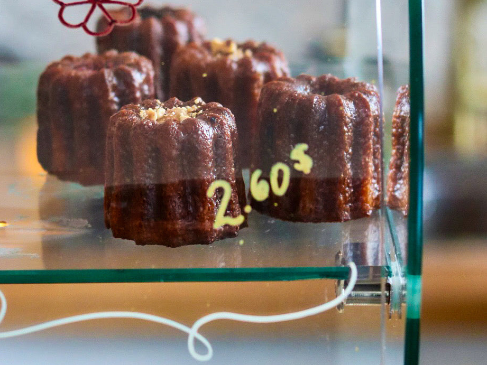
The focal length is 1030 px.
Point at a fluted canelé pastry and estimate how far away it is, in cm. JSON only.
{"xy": [171, 172], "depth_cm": 37.3}
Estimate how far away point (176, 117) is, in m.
0.38
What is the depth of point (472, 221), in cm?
57.6
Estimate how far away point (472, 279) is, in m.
0.53
